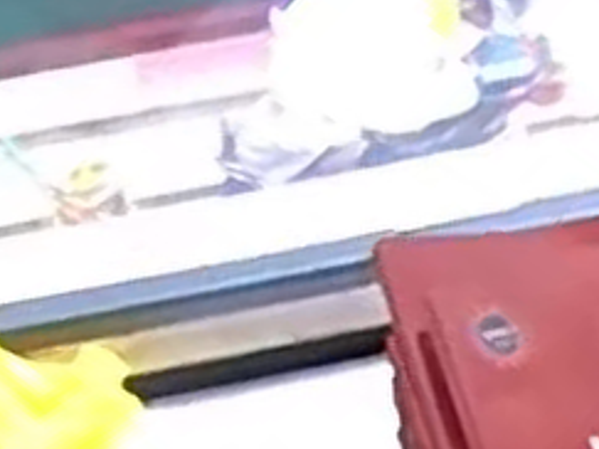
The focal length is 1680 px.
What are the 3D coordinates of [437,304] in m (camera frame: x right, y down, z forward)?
(0.039, 0.023, 0.479)

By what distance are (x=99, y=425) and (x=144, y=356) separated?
0.108 meters

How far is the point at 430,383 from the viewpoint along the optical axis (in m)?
0.469

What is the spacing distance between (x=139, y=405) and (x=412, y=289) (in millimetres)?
1234

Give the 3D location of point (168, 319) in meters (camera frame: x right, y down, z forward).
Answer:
(-0.132, 0.096, 1.726)

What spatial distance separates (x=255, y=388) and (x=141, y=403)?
0.115 metres

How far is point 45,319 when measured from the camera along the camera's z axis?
1.784 meters

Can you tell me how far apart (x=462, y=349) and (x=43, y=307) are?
135.3 centimetres

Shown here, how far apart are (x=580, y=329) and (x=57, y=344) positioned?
134.2 cm

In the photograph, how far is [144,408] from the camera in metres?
1.691

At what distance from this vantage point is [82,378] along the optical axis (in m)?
1.704

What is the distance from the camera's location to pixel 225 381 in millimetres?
1750

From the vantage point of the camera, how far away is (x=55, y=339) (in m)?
1.747

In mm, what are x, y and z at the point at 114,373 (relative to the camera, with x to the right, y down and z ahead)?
(-188, 152, 1740)

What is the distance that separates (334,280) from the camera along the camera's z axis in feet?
5.640

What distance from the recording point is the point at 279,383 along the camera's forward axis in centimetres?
172.3

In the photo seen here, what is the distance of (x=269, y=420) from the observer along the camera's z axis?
5.489ft
